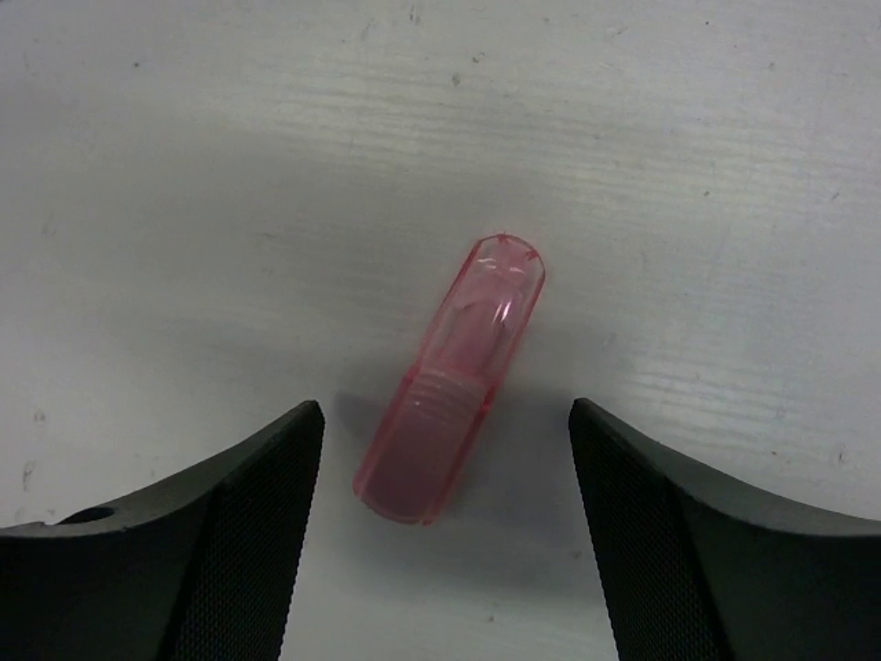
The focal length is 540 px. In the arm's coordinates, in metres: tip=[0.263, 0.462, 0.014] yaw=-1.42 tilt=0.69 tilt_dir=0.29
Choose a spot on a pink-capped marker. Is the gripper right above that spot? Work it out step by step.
Pink-capped marker: pixel (410, 467)
Where the gripper would land: (447, 401)
Offset right in the picture ~ -0.010 m
Offset up in the picture ~ -0.020 m
Picture right, in the arm's axes = (cos(yaw), sin(yaw)) = (cos(-1.42), sin(-1.42)) = (0.150, -0.989)
Picture up, in the arm's axes = (-sin(yaw), cos(yaw)) = (0.989, 0.150)
Move = offset right * picture right + offset up * picture up = -0.010 * (0.150, -0.989) + (-0.020) * (0.989, 0.150) = (-0.021, 0.007) m
Goal = tip + move = (0.263, 0.462) + (-0.021, 0.007) = (0.242, 0.469) m
Length of the move = sqrt((-0.021)**2 + 0.007**2) = 0.022 m
Lined up (within 0.02 m)? 0.022 >= 0.02, so no
